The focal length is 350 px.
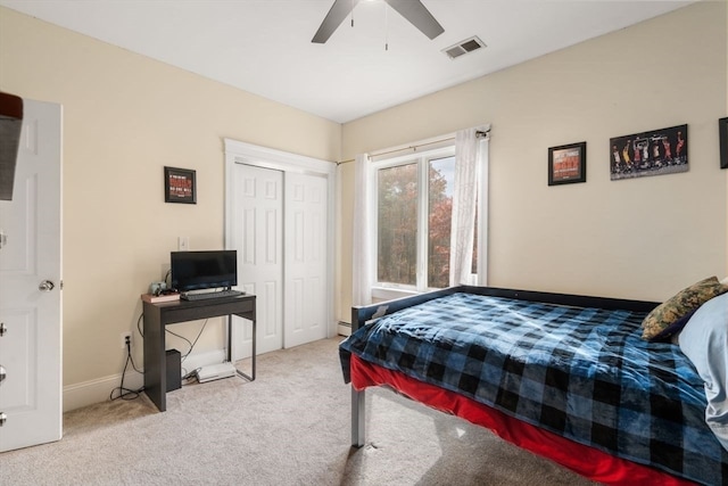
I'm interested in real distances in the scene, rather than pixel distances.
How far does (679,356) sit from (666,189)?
4.69 ft

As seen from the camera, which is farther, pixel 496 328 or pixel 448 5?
pixel 448 5

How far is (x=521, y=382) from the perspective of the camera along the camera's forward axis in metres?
1.36

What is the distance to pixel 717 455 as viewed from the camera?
3.25 feet

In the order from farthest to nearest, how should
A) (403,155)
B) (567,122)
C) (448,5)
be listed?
(403,155) → (567,122) → (448,5)

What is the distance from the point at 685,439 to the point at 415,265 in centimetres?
272

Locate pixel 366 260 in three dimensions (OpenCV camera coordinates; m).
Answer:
(0.03, 0.19, 3.93)

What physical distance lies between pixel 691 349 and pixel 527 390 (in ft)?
1.97

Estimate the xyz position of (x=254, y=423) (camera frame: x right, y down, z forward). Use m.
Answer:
(-0.71, 1.18, 2.26)

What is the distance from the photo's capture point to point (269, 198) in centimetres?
370

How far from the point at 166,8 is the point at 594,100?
3021 millimetres

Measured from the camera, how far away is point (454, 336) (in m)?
1.65

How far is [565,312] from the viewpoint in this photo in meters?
2.26

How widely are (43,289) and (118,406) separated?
1035mm

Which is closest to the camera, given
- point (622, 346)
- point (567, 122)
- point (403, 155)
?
point (622, 346)

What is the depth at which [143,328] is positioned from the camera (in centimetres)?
280

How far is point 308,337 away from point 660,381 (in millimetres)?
3421

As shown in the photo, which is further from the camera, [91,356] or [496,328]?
[91,356]

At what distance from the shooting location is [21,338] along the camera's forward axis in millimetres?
1979

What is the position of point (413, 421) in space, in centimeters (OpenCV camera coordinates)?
(33, 117, 228)

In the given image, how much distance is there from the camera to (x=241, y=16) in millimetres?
2326

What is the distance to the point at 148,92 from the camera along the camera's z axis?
2.84 metres

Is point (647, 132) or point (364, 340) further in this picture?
point (647, 132)
